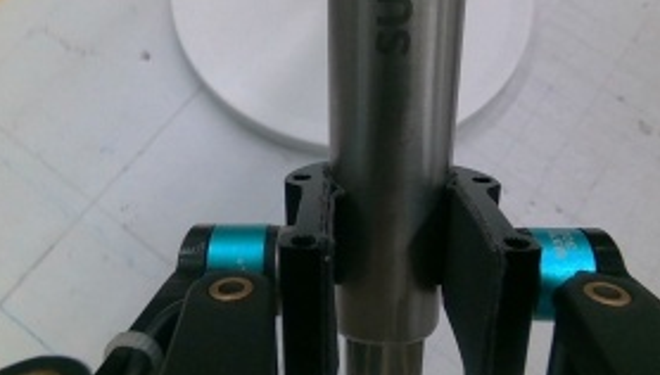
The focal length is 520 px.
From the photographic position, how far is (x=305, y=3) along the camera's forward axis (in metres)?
0.292

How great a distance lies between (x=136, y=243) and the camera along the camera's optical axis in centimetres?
25.8

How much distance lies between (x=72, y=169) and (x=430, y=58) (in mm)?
246

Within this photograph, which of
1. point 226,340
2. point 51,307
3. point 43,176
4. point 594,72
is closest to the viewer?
point 226,340

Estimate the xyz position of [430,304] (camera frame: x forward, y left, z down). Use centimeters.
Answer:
(9.5, -1.9, 2.2)

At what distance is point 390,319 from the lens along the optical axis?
9.2cm

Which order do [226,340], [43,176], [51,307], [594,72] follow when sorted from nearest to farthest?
[226,340], [51,307], [43,176], [594,72]

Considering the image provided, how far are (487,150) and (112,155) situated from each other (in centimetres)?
20.0

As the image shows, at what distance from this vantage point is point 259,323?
6.5 centimetres

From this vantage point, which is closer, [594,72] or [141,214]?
[141,214]

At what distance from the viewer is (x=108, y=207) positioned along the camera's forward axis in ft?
0.865

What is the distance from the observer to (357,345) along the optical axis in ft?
0.313

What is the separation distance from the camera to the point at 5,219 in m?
0.261

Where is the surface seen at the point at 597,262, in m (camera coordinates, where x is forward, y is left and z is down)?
(0.078, -0.041, 0.011)

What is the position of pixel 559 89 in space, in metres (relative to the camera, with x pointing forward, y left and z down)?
(0.291, -0.131, -0.056)

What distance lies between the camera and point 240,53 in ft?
0.919

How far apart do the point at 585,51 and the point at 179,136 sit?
238 mm

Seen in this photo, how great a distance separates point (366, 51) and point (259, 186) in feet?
0.657

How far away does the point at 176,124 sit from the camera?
10.97 inches

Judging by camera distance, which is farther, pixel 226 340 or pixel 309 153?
pixel 309 153

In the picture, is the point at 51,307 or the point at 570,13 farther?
the point at 570,13

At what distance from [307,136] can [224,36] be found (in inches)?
2.96

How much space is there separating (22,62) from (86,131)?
2.34 inches
